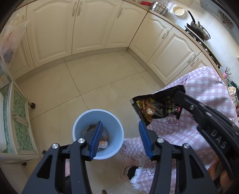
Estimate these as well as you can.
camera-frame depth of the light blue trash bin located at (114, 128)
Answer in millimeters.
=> 488
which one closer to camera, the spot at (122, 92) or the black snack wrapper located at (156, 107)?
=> black snack wrapper located at (156, 107)
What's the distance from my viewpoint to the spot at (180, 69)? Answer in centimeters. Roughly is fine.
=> 85
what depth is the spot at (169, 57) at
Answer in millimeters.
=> 888
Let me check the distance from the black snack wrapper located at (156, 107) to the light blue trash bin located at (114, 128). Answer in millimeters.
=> 387
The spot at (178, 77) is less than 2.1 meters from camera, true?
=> yes
